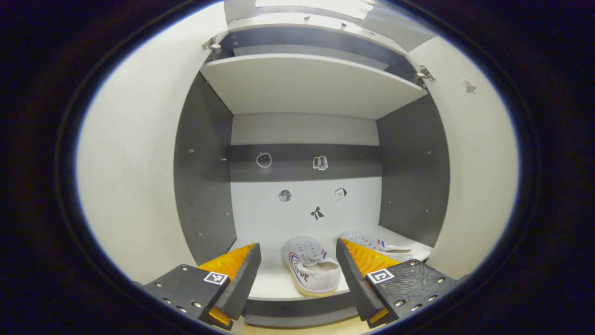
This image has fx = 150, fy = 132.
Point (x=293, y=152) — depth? About 465mm.
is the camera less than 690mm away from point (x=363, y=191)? Yes.
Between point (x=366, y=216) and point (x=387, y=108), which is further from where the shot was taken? Point (x=366, y=216).
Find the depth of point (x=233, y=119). About 440mm.
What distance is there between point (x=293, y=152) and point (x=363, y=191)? About 297mm.
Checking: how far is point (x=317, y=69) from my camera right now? About 236mm.
